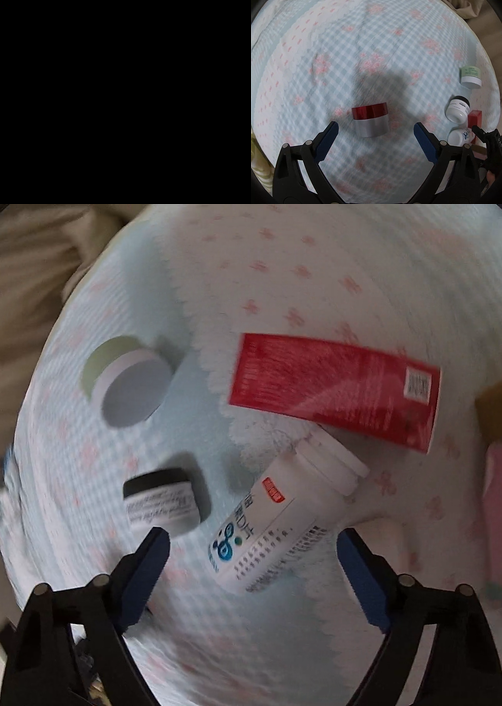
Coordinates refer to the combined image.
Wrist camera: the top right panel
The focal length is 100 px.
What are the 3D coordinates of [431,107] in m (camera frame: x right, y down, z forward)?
(0.109, 0.020, 0.169)

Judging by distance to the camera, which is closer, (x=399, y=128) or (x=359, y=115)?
(x=359, y=115)

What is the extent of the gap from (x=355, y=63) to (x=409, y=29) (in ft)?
0.489

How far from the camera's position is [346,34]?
0.157 m

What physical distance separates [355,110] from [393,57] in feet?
0.384

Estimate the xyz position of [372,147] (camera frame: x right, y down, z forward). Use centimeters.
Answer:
(-0.7, 8.7, 15.5)

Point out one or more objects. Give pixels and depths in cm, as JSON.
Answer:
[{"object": "checked bedsheet", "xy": [345, 54], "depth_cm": 15.6}, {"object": "red-lidded jar", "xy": [370, 120], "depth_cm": 12.0}]

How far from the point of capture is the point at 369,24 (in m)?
0.162

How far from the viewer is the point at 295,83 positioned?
0.144 m

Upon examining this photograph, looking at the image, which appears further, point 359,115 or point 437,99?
point 437,99

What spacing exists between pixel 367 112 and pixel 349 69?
3.27 inches

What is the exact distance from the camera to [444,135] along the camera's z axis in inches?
6.76

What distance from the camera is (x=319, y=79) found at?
15.1 centimetres

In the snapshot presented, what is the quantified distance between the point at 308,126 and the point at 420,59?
10.16 inches

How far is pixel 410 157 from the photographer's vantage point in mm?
161

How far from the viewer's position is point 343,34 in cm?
15.7

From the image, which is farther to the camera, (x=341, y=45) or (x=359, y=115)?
(x=341, y=45)

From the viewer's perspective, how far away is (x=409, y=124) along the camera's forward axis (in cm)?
16.4
